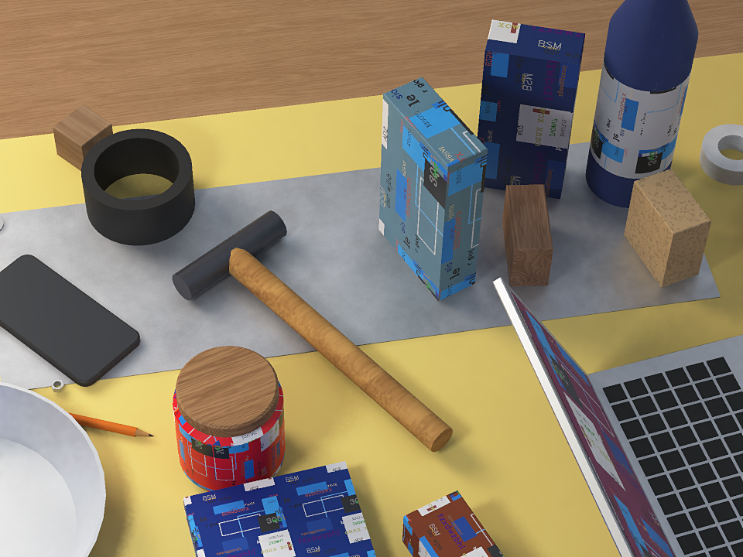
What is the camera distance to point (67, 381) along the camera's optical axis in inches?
60.98

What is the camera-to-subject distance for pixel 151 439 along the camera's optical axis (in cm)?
151.4

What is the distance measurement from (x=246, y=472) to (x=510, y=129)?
1.323ft

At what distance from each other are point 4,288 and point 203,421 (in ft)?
0.944

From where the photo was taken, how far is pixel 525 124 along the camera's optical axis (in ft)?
5.323

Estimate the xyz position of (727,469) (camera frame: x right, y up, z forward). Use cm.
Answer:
(28.8, -15.5, 148.9)

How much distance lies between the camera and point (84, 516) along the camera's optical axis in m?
1.446

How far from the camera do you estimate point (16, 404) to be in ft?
4.900

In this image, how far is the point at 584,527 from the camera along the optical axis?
1.467 m

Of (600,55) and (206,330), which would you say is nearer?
(206,330)

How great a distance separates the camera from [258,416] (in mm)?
1414

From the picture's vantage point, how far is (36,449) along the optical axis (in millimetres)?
1498

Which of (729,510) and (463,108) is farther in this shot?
(463,108)

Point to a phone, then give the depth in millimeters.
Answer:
(62, 322), 1578 millimeters

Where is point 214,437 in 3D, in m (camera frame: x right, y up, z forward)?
(-0.121, -0.123, 1.419)

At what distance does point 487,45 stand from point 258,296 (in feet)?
0.962

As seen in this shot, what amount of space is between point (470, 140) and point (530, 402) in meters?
0.229

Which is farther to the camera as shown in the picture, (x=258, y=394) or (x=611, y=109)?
(x=611, y=109)
